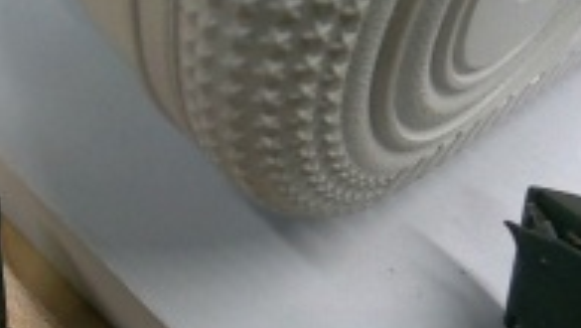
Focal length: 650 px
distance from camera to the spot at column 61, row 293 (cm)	10.8
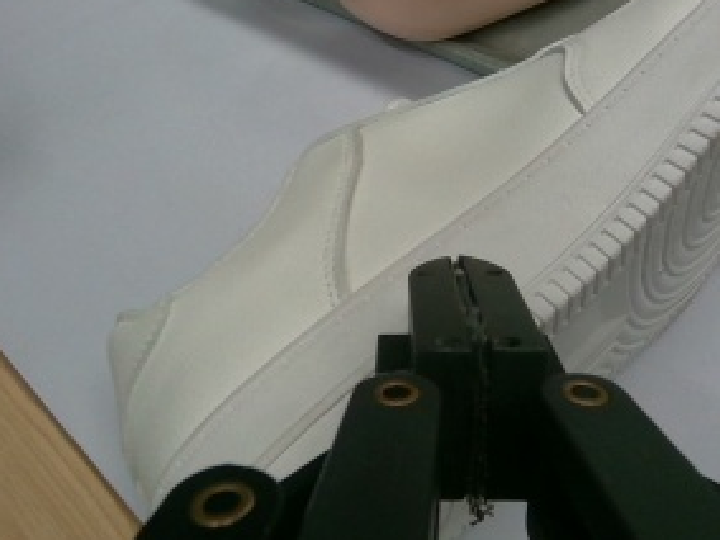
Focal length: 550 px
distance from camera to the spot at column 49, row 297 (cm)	24.9
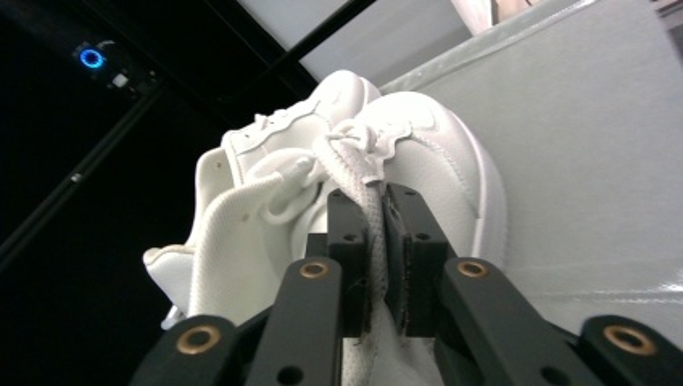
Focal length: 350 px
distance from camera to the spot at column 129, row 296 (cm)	105.5
